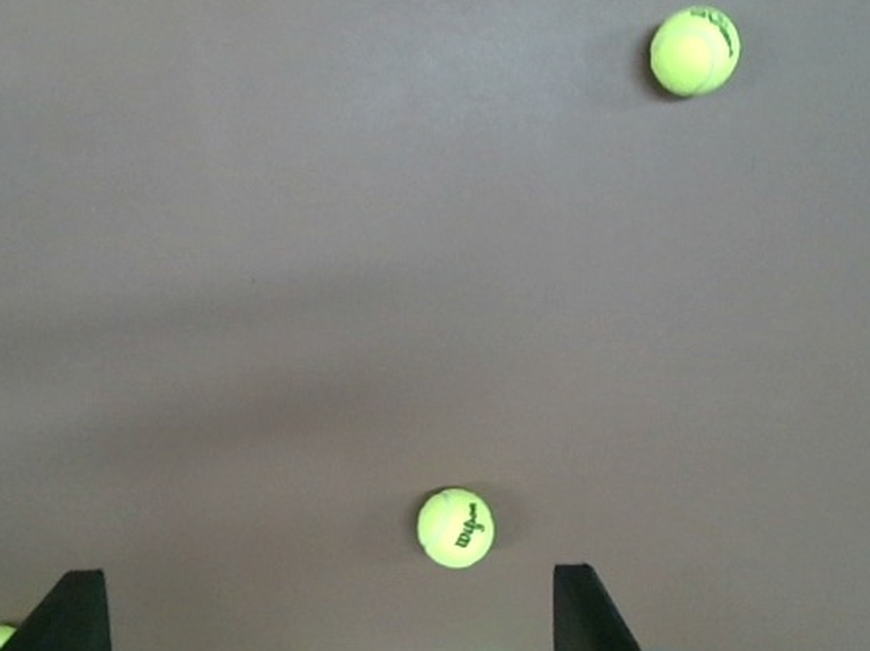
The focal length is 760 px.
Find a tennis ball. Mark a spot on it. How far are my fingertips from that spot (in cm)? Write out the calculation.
Where the fingertips would meet: pixel (331, 577), depth ≈ 16.4 cm
Tennis ball: pixel (696, 45), depth ≈ 58.3 cm
Ahead = object depth - fingertip depth = 58.3 - 16.4 = 41.9 cm
Right of the fingertips ≈ 25.5 cm
Down from the fingertips ≈ -25.9 cm
Straight-line distance = sqrt(ahead^2 + right^2 + down^2) = sqrt(41.9^2 + 25.5^2 + (-25.9)^2) = 55.5 cm
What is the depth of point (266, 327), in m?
0.69
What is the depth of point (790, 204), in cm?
66.0
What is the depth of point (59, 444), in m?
0.71
